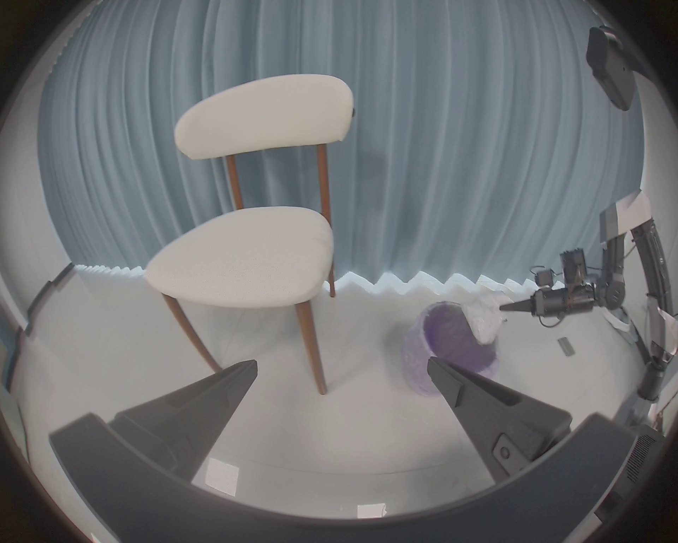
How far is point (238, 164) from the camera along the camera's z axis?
20.04 inches

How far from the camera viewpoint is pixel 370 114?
1.566ft

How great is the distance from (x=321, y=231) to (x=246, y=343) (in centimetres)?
53.5

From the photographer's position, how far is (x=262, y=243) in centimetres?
33.1

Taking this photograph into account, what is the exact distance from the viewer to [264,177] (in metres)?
0.570

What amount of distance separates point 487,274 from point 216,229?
1.234 meters

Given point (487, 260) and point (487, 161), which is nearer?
point (487, 161)

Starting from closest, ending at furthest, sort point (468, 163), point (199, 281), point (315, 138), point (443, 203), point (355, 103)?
point (199, 281) < point (315, 138) < point (355, 103) < point (468, 163) < point (443, 203)

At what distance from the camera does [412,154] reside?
56.2cm

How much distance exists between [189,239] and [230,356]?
444 millimetres

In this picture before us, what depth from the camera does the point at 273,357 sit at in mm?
585

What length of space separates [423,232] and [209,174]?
0.883 metres

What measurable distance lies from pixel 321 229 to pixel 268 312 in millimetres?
521

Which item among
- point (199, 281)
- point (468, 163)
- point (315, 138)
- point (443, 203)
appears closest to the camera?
point (199, 281)

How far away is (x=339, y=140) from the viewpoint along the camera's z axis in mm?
371

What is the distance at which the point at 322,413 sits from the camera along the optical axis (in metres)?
0.448

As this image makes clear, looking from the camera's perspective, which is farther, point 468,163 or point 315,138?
point 468,163

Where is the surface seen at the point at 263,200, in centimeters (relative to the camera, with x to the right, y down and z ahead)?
(-27.8, -26.5, 62.2)

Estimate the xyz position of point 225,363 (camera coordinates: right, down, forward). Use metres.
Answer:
(-0.409, 0.326, 0.548)

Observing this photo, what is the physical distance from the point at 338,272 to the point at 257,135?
25.13 inches

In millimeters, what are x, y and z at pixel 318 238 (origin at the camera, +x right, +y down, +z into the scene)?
(-38, -64, 338)

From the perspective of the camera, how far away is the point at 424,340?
38.8 cm

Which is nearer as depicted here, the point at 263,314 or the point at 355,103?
the point at 355,103
